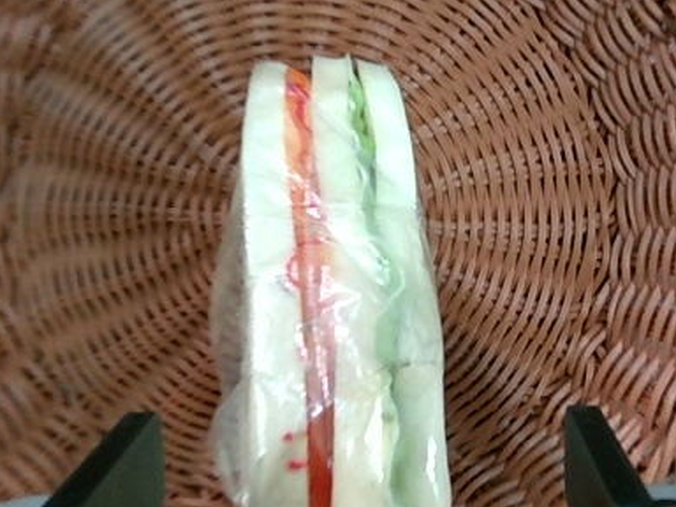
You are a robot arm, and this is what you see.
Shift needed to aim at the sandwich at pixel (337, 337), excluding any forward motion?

0.5 cm to the left, 1.2 cm up

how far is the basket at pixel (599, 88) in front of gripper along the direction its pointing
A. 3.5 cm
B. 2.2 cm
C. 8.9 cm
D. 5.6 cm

C

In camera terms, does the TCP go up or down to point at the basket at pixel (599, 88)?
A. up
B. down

A

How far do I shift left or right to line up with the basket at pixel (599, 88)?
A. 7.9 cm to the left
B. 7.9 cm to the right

B

